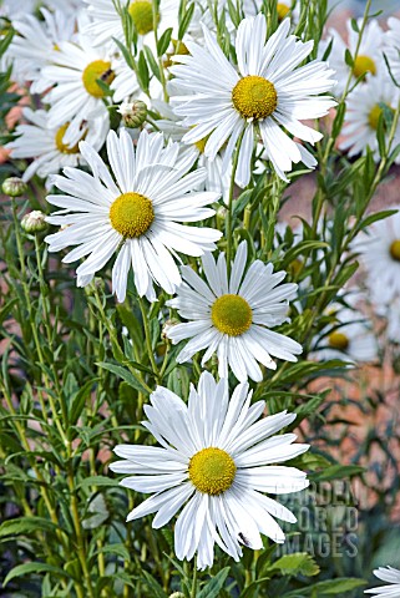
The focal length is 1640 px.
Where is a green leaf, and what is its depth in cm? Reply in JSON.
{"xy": [122, 375], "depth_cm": 65.8}
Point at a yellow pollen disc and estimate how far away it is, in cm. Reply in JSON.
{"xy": [212, 471], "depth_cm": 60.9}
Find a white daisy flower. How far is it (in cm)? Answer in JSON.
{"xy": [212, 470], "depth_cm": 60.9}
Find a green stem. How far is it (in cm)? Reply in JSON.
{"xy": [231, 202], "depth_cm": 62.5}
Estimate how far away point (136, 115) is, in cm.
65.4
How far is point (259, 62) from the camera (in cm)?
63.0
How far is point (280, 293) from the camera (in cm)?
65.5
